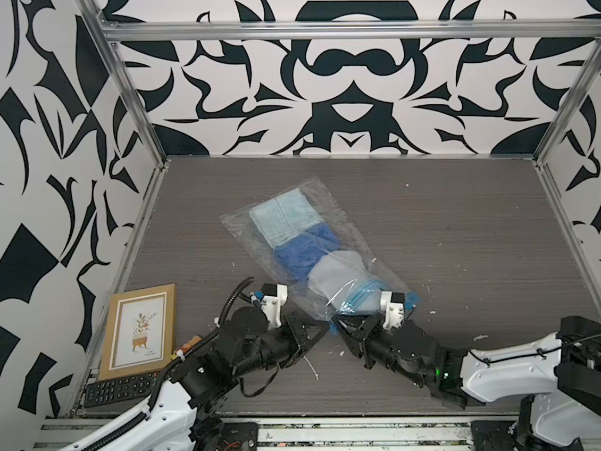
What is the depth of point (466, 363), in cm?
62.6
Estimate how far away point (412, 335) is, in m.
0.632
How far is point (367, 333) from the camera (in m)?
0.704
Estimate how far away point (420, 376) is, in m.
0.665
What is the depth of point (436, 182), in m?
1.193
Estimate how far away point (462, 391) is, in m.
0.612
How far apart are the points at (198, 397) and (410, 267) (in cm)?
58.0
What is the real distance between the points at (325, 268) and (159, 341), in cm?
38.9
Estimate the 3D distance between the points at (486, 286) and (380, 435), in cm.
41.9
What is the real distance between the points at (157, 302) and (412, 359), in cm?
60.5
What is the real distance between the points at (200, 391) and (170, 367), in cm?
6.5
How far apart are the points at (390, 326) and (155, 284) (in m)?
0.564
